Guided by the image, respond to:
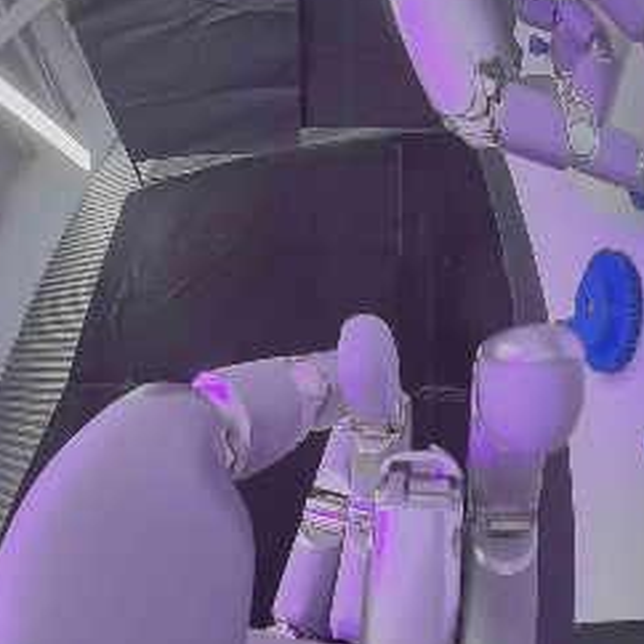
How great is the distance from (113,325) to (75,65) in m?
1.88

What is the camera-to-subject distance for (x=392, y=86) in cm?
116.5

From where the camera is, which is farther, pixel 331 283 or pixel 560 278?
pixel 331 283

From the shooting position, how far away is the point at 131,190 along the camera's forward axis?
147.3 cm

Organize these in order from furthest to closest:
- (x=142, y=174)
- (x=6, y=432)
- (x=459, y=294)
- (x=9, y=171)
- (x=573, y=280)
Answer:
(x=9, y=171) → (x=142, y=174) → (x=6, y=432) → (x=459, y=294) → (x=573, y=280)

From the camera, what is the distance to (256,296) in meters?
0.97

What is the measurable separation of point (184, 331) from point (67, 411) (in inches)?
18.74

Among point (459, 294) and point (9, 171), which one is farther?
point (9, 171)

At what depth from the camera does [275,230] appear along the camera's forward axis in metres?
1.09

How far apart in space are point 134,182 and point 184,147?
449 mm

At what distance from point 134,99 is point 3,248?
1.40 meters

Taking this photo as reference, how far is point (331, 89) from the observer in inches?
47.09

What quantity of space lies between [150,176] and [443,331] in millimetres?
1349

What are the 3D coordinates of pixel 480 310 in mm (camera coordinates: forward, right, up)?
(817, 367, 33)

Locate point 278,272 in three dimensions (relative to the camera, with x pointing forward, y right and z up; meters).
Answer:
(0.997, -0.119, 0.110)

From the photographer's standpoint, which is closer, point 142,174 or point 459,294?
point 459,294

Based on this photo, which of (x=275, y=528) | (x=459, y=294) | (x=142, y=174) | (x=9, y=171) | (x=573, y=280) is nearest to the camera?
(x=573, y=280)

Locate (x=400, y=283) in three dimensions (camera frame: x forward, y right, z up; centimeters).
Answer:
(89.5, 19.2, 7.9)

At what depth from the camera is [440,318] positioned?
82.6cm

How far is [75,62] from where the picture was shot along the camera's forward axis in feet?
6.20

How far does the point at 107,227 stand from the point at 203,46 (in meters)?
0.84

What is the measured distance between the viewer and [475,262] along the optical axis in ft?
2.89

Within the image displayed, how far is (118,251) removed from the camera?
1273 mm
